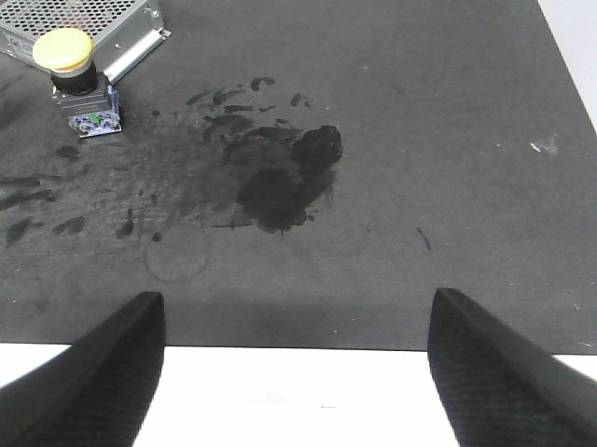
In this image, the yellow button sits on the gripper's left.
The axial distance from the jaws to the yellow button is 0.23 m.
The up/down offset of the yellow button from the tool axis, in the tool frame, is 0.06 m up.
